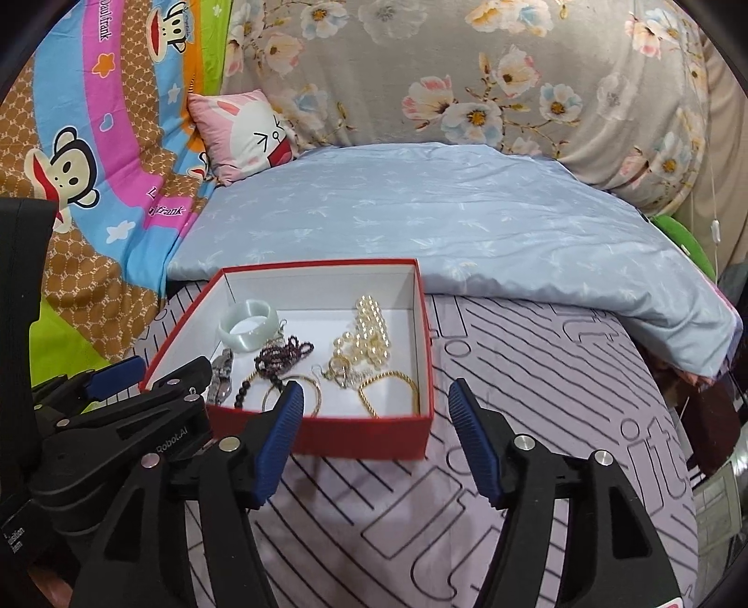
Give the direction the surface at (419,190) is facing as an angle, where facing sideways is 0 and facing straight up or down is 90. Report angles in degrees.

89

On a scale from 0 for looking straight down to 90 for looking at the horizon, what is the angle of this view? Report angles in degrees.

51

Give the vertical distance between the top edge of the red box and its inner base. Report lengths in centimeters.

6.4

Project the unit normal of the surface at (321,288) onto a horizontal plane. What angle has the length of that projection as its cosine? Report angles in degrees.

4

